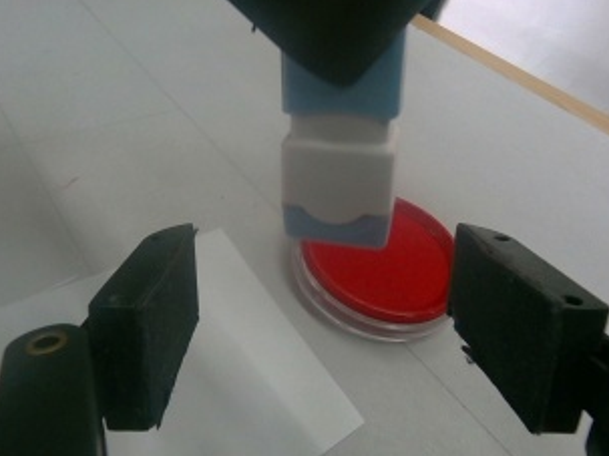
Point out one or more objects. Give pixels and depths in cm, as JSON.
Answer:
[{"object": "stamp", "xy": [342, 161], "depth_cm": 8.7}]

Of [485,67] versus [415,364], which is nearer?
[415,364]

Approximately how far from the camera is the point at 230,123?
26.7cm

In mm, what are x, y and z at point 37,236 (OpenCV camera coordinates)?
(-115, 3, 181)

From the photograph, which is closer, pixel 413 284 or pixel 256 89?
pixel 413 284

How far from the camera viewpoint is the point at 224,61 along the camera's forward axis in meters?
0.321

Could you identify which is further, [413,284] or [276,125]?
[276,125]

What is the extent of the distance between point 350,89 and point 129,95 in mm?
229

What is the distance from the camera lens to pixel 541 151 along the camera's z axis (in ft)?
1.049

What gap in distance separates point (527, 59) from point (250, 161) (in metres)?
1.594

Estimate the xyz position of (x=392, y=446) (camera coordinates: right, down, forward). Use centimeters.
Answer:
(3.1, 7.6, 15.2)

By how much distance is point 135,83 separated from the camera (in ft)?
0.910

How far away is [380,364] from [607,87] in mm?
1625

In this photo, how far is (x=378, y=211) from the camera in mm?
91

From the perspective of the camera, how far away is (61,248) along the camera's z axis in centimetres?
18.0

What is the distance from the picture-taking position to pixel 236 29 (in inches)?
14.38

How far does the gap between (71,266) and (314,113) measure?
0.139 m

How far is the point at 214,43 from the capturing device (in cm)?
33.8
